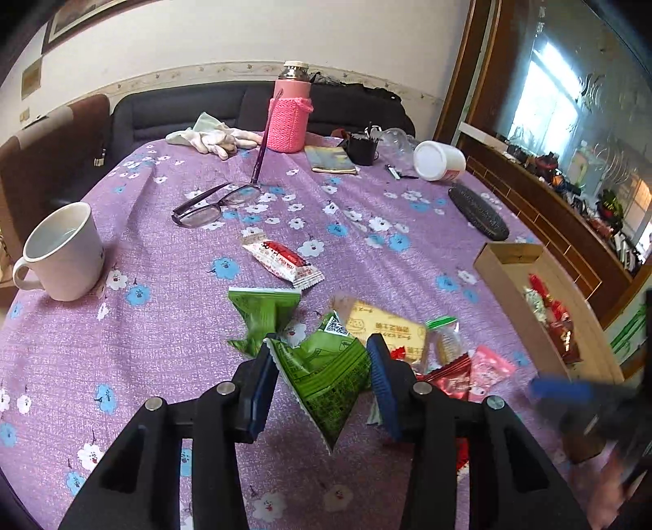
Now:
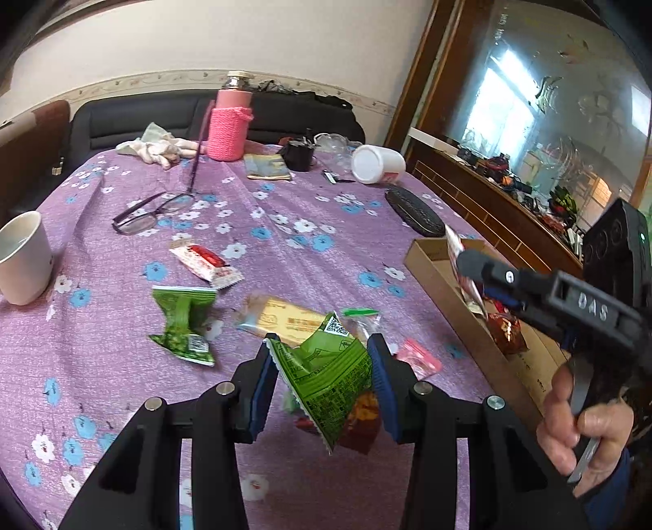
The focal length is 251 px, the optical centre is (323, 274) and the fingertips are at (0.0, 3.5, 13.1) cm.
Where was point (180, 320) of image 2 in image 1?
[266, 324]
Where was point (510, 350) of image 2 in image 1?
[569, 360]
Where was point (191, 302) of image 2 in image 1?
[276, 305]
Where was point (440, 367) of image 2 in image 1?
[511, 375]
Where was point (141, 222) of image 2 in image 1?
[203, 214]
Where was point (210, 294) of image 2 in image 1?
[294, 296]
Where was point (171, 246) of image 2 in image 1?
[243, 241]
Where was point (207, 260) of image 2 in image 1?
[287, 259]
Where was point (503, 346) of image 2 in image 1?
[562, 356]
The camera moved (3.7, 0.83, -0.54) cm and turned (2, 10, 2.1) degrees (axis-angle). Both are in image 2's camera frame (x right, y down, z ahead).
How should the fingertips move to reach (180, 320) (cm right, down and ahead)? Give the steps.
Match in image 1: (266, 324)
Lens distortion: too large to triangulate
Estimated depth ~ 14.5 cm
Right of the camera ~ -9.5 cm
Down from the camera ~ 3.1 cm
From the fingertips = (right, down, depth) - fingertips = (-9.5, 3.1, 14.5) - (0.0, 3.5, 13.1) = (-9.5, -0.4, 1.4) cm
Between the fingers? no
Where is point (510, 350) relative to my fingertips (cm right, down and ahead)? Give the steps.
Match in image 1: (569, 360)
Lens distortion: too large to triangulate
Estimated depth ~ 22.2 cm
Right of the camera ~ 21.8 cm
Down from the camera ~ 8.9 cm
From the fingertips = (right, down, depth) - fingertips = (21.8, 8.9, 22.2) - (0.0, 3.5, 13.1) = (21.8, 5.4, 9.1) cm
Between the fingers? no
